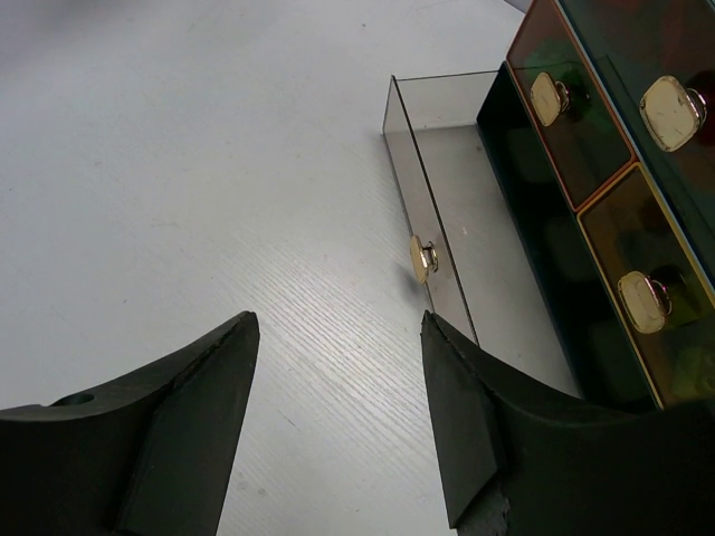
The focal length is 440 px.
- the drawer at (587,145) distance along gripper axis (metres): 0.188
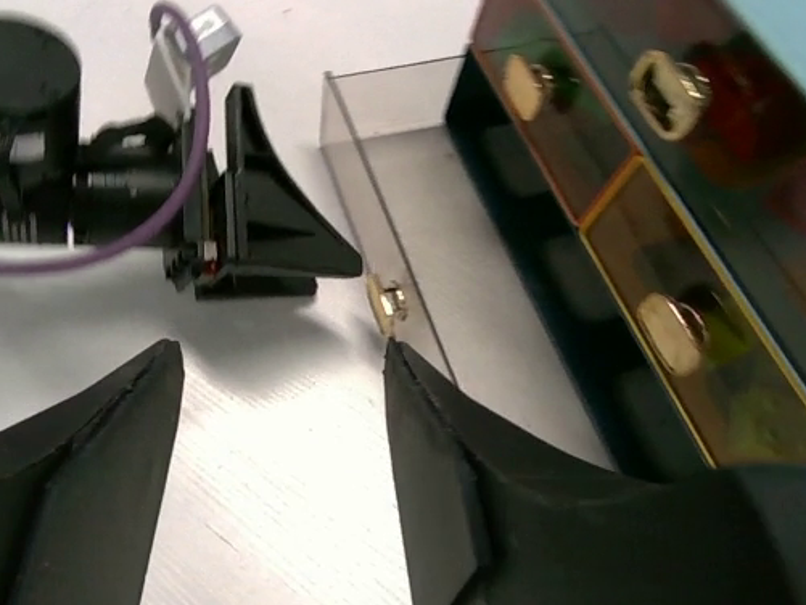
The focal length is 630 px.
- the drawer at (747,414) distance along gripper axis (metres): 0.052
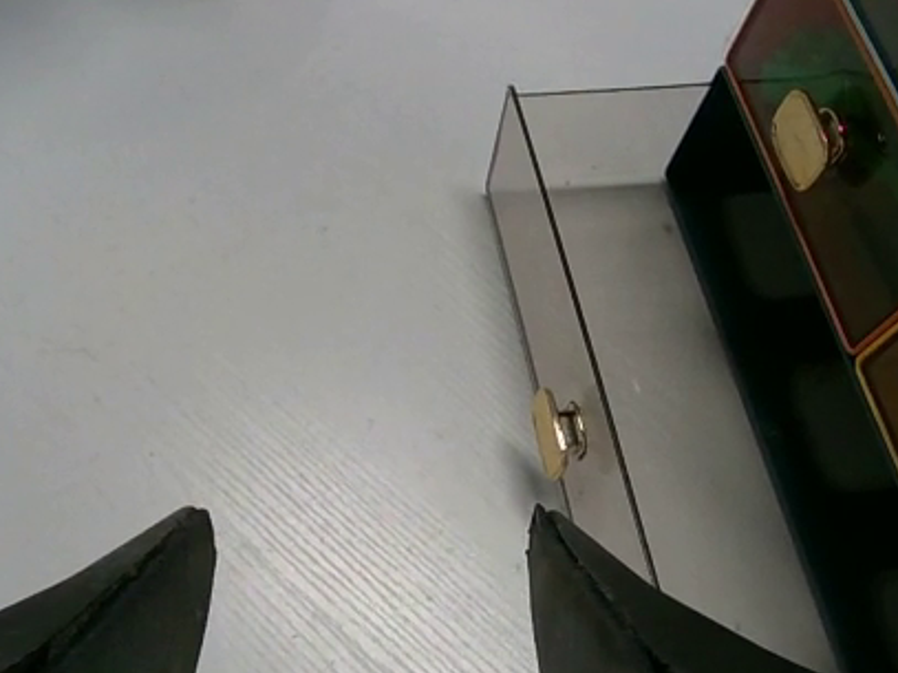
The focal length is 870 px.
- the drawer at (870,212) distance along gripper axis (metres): 0.191
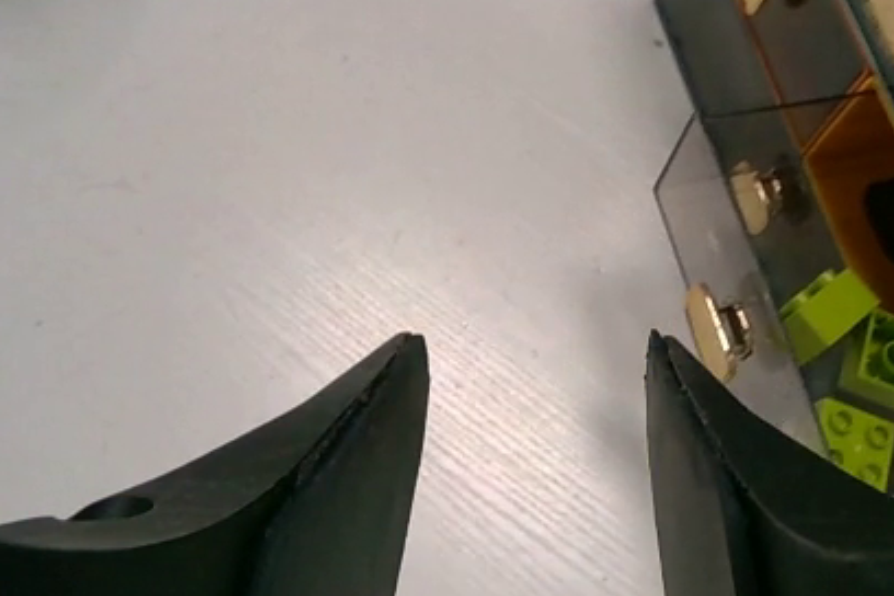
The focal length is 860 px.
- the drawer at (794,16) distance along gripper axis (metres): 0.253
